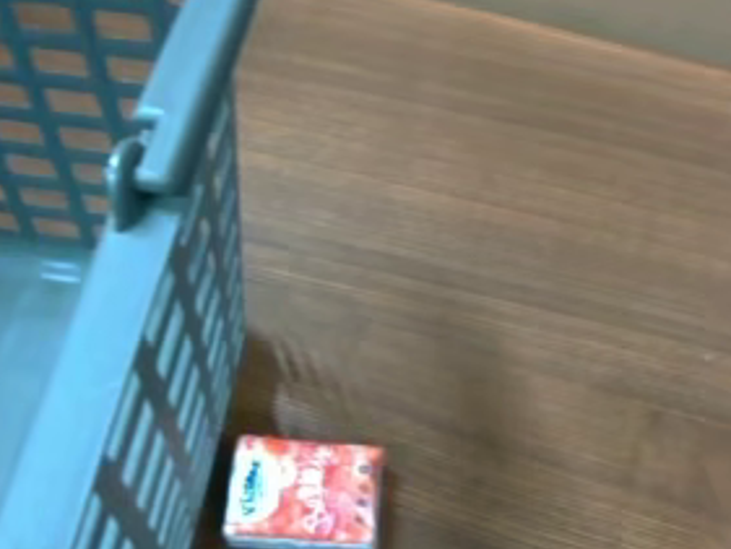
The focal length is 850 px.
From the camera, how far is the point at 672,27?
61.2cm

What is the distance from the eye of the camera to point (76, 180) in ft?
1.394

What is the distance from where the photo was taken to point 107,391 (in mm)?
170

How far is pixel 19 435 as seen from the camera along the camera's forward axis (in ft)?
1.397

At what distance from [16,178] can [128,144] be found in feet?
0.906

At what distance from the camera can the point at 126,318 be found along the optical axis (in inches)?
7.03

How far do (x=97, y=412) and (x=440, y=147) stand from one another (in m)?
0.427

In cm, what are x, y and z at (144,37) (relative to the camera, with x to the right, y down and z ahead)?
(-9.4, -10.0, 36.4)

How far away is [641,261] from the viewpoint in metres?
0.513

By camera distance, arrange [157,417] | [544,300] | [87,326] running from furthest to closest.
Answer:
1. [544,300]
2. [157,417]
3. [87,326]

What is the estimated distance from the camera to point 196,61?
207 mm

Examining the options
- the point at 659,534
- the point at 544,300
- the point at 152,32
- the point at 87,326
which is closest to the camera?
the point at 87,326

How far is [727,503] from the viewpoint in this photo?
0.429 m

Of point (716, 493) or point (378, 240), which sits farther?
point (378, 240)

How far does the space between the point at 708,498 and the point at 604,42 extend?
0.343m

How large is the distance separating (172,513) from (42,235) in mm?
212

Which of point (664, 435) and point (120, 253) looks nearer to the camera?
point (120, 253)

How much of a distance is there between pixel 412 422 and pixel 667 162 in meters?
0.253

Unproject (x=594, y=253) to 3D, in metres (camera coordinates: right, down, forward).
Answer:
(0.141, -0.012, 0.517)

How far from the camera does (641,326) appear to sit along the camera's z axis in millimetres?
489

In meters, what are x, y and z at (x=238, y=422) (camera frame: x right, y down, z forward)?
(-0.069, 0.081, 0.457)

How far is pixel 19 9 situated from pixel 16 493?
26.6cm
